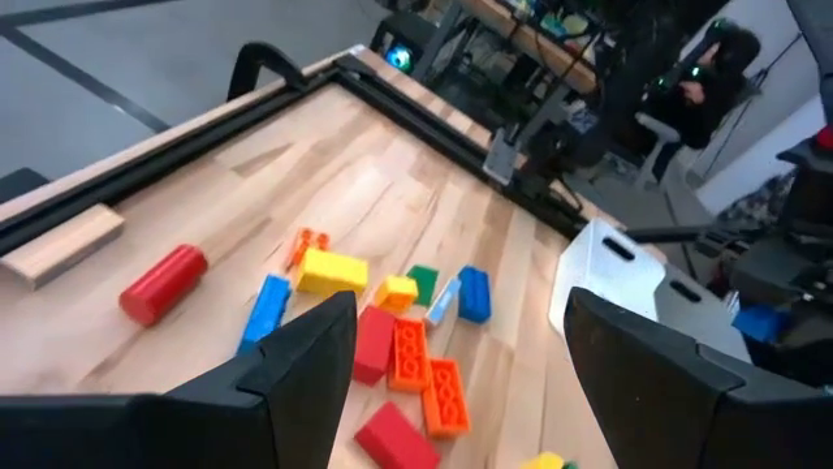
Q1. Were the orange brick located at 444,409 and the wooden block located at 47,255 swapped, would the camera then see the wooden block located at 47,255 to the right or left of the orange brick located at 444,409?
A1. Right.

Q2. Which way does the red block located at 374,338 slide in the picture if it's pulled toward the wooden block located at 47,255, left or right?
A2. Left.

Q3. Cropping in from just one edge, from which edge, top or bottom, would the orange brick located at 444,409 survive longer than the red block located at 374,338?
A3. Top.

